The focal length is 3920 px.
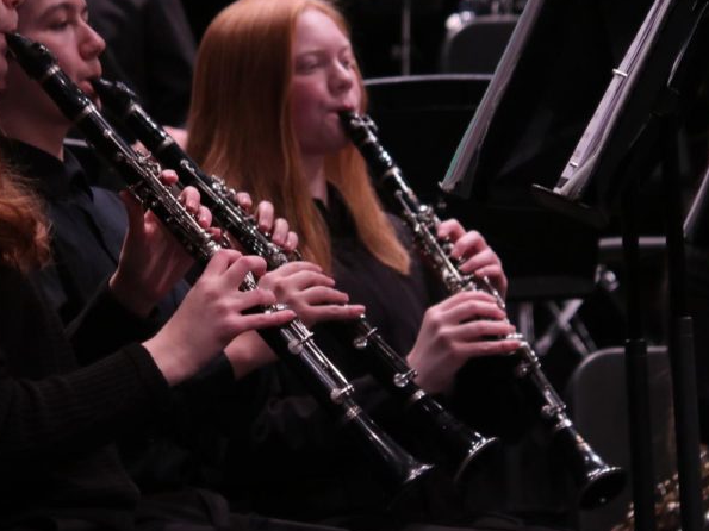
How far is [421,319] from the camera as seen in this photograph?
21.3 feet

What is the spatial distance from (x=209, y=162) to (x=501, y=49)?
2068 millimetres

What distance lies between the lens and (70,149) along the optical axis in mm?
6162

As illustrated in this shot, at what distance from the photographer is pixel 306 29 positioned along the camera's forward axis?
22.1ft

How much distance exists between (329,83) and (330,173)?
0.26 meters

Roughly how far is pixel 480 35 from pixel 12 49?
11.9 feet

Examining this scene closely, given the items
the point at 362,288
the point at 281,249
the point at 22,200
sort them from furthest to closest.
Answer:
the point at 362,288 → the point at 281,249 → the point at 22,200

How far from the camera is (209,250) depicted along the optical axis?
4802 millimetres

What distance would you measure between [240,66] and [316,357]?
1895 millimetres

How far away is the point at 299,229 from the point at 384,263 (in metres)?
0.20

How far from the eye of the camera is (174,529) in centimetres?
498

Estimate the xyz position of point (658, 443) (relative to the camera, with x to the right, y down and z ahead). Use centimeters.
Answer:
(58, 34, 752)

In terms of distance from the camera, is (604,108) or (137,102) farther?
(137,102)

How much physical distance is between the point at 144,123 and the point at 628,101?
1.18m

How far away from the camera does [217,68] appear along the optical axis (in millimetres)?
6715

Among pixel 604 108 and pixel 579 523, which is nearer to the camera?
pixel 604 108

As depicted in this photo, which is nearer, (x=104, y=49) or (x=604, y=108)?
(x=604, y=108)

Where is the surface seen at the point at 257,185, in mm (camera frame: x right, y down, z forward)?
(-160, -134, 6513)

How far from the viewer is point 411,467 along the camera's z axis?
4716 mm

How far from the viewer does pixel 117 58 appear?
8342 millimetres

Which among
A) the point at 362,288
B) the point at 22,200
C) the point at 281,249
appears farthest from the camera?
the point at 362,288

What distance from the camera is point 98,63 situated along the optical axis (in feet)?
19.1

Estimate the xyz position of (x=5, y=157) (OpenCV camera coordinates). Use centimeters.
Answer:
(-49, -15, 552)
